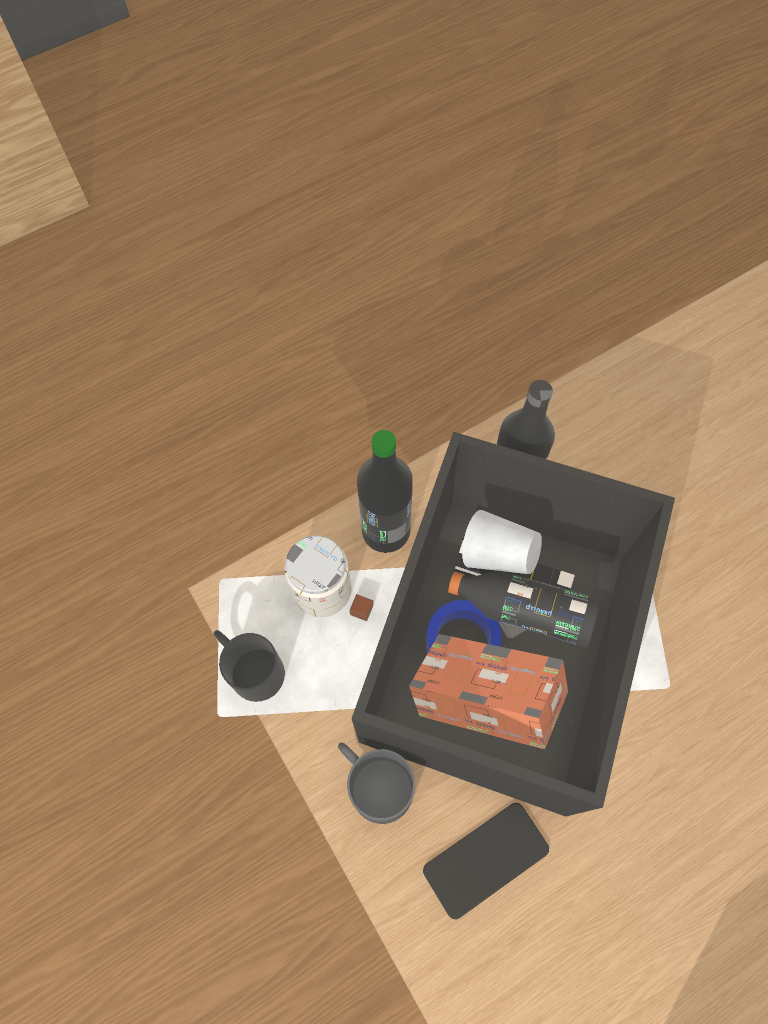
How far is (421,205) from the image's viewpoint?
2471 mm

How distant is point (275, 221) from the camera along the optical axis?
2.454 metres

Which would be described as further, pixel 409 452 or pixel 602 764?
pixel 409 452

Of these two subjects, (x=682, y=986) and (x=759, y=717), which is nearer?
(x=682, y=986)

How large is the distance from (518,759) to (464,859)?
0.499 ft

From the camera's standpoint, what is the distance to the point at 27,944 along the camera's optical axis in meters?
1.728

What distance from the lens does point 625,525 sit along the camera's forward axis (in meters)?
1.167

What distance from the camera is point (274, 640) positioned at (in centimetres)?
123.3

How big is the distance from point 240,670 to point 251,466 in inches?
39.58

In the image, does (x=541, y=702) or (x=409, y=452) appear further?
(x=409, y=452)

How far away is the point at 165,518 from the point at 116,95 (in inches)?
58.73

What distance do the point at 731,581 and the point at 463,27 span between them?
90.15 inches

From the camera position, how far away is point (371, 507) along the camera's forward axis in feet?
3.711

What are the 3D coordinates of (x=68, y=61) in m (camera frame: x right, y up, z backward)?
(-1.031, 1.472, -2.719)

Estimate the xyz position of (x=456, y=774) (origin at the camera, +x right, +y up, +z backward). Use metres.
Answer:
(0.098, -0.354, -1.122)

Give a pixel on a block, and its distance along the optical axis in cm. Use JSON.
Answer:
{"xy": [361, 607], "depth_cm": 122.3}

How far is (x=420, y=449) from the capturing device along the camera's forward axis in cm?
216.0

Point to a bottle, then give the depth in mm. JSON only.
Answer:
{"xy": [385, 496], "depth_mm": 1102}

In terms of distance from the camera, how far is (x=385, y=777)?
1154 millimetres
